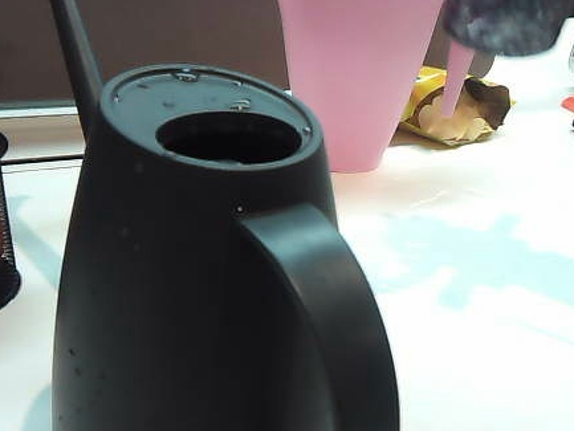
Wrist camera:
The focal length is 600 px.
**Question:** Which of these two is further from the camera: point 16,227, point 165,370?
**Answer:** Point 16,227

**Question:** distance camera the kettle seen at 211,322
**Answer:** 0.194 m

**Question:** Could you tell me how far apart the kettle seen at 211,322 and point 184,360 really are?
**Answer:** 0.016 m

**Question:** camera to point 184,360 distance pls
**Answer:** 0.198 m

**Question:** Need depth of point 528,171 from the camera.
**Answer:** 0.676 m

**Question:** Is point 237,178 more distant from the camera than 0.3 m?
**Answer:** No

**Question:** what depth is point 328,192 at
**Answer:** 0.217 m

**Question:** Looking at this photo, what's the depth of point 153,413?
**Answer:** 0.206 m

